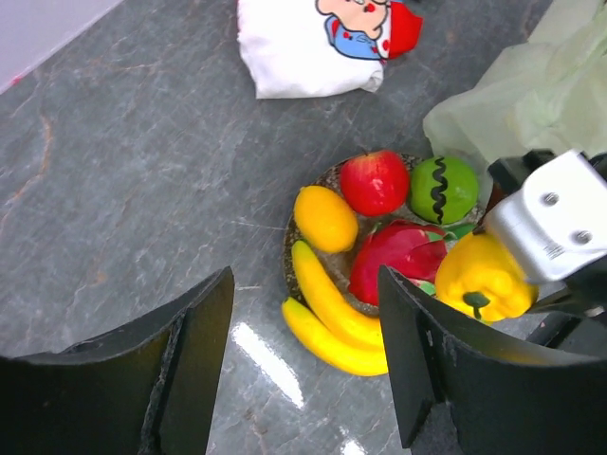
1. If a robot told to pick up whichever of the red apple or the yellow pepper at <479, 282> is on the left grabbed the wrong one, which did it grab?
The yellow pepper.
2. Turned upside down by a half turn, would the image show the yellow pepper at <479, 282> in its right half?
No.
